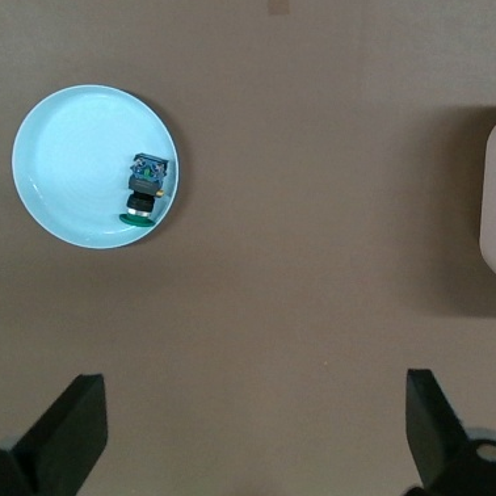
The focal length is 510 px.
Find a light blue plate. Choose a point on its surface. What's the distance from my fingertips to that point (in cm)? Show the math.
Where the fingertips would meet: pixel (259, 380), depth ≈ 16.4 cm
Light blue plate: pixel (79, 142), depth ≈ 58.0 cm
Forward = object depth − fingertip depth = 58.0 − 16.4 = 41.6 cm
Right of the fingertips ≈ -23.2 cm
Down from the fingertips ≈ -11.5 cm
Distance = √(forward² + right² + down²) = √(41.6² + (-23.2)² + (-11.5)²) = 49.0 cm
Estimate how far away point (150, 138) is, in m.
0.579
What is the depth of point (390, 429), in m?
0.647
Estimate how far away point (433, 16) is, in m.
0.562
